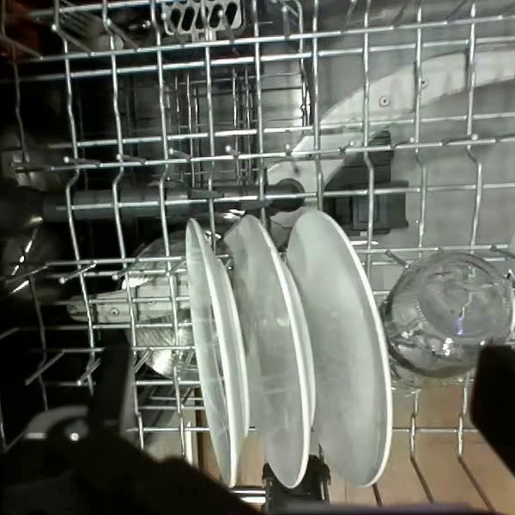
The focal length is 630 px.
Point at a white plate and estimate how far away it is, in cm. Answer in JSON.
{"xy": [352, 426], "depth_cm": 38.9}
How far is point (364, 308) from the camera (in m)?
0.36
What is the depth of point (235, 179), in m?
0.54
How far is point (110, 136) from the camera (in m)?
0.56
